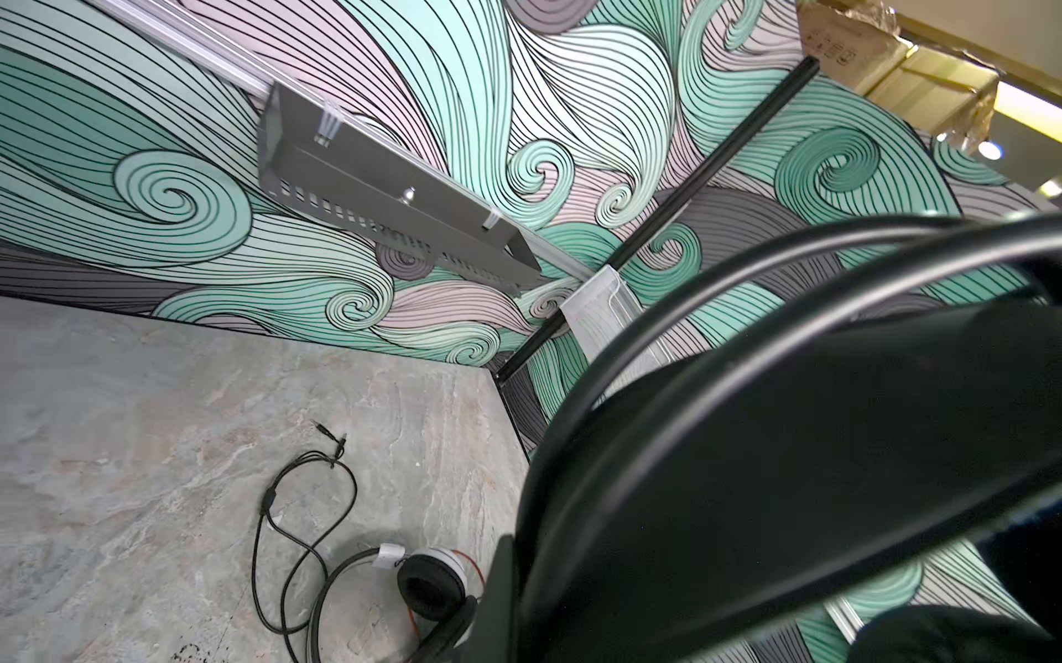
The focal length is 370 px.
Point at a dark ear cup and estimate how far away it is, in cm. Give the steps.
Position in the image: (429, 583)
Endpoints: (402, 564), (457, 610)
Size in the image = √((457 - 402)² + (610 - 564)²) = 72 px
Physical size ≈ 9.5 cm
Distance = focal length · physical size / size in the image = 370 · 9.5 / 72 = 48.8 cm
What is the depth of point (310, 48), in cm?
42.9
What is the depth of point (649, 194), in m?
0.832
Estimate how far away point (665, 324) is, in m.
0.076
